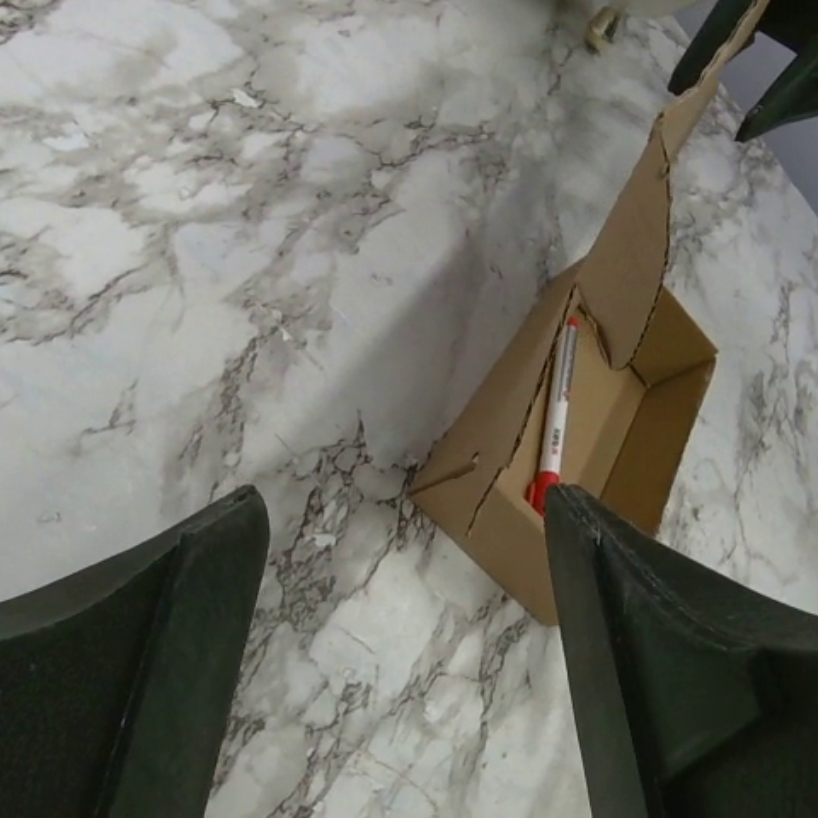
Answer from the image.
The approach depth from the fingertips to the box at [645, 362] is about 20 cm.
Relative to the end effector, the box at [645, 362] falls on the right.
